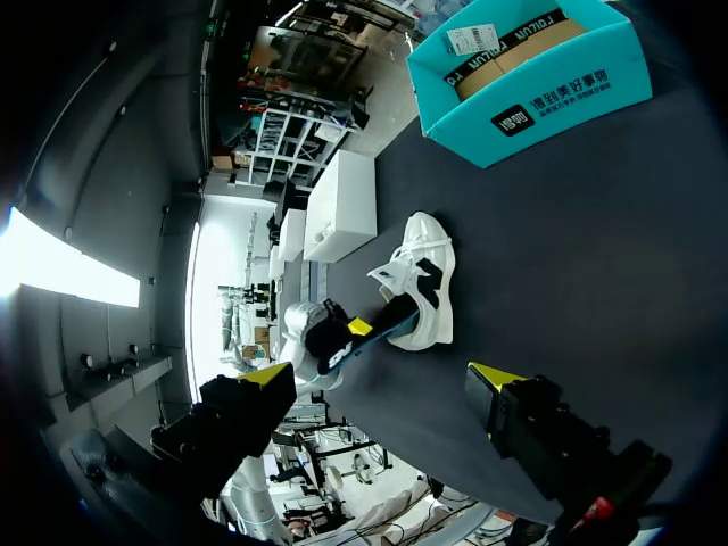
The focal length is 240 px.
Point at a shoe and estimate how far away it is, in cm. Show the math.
Pixel: (418, 272)
Endpoints: (380, 292), (452, 272)
Size in pixels = sqrt((452 - 380)^2 + (292 - 272)^2) = 75 px
Actual size ≈ 14.6 cm
Distance = focal length * actual size / size in pixels = 240 * 14.6 / 75 = 46.7 cm
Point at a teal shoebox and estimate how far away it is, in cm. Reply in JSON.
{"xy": [489, 125], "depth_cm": 27.8}
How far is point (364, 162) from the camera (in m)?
0.758
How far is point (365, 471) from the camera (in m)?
2.186
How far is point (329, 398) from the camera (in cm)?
104.1
